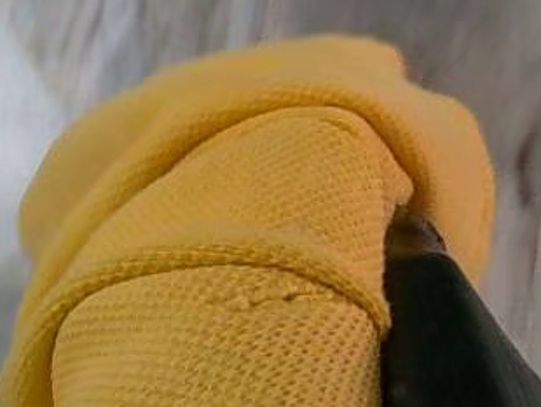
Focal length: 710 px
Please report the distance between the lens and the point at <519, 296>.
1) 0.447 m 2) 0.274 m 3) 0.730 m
3

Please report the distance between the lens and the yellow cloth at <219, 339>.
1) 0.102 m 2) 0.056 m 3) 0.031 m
2

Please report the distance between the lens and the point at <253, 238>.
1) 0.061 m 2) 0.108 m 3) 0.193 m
1

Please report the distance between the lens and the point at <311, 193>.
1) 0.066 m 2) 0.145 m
1

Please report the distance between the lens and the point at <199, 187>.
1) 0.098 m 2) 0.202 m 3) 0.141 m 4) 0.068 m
4

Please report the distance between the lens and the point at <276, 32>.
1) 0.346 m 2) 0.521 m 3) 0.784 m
3

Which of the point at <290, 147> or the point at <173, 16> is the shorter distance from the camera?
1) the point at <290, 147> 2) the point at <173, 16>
1

